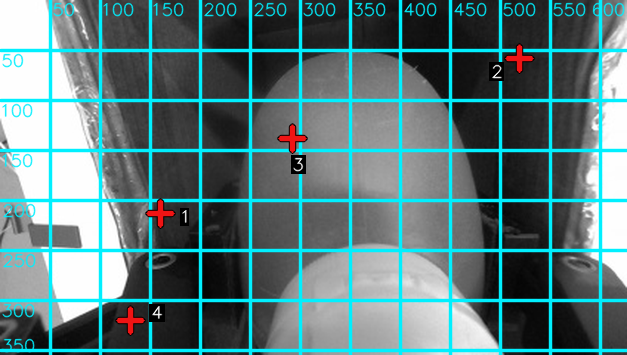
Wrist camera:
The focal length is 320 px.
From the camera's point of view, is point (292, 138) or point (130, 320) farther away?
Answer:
point (292, 138)
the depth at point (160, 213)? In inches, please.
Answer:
2.7 inches
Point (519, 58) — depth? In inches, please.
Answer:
3.4 inches
